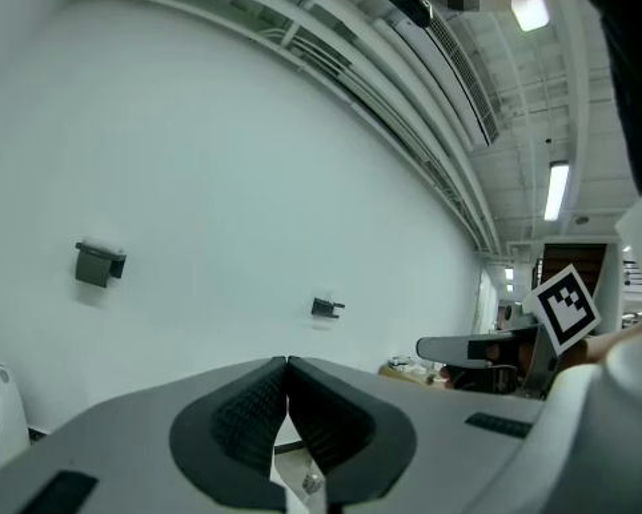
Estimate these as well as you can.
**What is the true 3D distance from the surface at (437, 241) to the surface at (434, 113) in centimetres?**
Around 143.6 centimeters.

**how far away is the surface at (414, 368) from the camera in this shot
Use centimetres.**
Around 159.6 centimeters.

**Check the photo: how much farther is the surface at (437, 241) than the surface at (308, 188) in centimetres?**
Around 116.8 centimeters.

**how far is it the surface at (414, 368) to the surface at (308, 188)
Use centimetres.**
Around 169.0 centimeters.

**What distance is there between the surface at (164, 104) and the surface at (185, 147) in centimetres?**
Around 25.4 centimeters.

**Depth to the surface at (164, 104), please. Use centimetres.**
Around 61.8 centimeters.

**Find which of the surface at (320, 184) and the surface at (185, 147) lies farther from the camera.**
The surface at (320, 184).

